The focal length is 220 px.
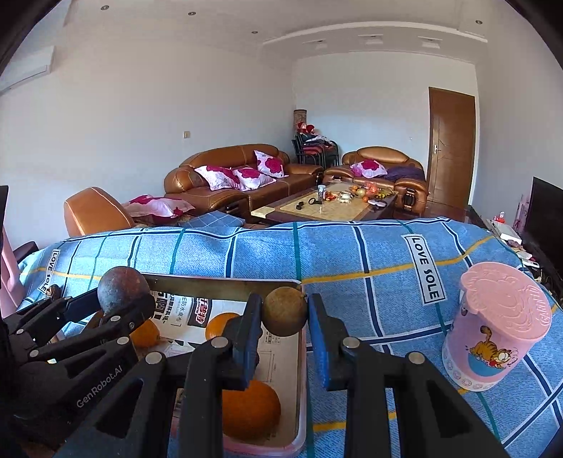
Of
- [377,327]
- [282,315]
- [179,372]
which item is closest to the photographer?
[179,372]

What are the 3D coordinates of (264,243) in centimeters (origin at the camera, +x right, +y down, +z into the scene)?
(-2.1, 1.8, 26.3)

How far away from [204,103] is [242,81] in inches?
34.31

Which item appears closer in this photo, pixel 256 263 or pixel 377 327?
pixel 377 327

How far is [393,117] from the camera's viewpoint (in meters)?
3.21

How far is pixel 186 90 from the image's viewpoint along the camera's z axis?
7.171 feet

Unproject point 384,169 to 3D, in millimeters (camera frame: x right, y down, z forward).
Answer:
(1536, -909, 2972)

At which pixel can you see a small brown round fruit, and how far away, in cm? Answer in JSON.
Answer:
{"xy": [284, 312], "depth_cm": 10.8}

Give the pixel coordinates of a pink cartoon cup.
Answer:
[495, 326]

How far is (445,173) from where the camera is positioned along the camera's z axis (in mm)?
3047

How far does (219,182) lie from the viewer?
2.11 metres

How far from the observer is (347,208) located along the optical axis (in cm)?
152.3

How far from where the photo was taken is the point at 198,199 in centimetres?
186.8

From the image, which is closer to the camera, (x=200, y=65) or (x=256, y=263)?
(x=256, y=263)

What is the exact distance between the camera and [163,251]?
0.866 feet

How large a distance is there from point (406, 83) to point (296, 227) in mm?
4278

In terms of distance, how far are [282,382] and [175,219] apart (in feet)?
4.46

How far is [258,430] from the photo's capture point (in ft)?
0.29

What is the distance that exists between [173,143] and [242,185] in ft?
3.38
